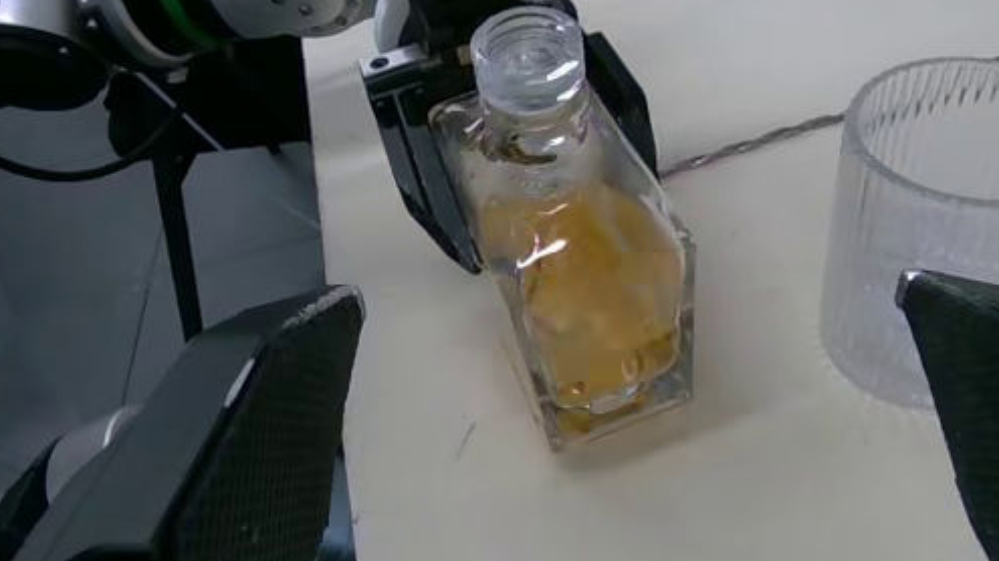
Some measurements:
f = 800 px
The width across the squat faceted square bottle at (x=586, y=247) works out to 5.4 cm.
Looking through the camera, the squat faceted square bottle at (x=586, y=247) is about 21.6 cm away.
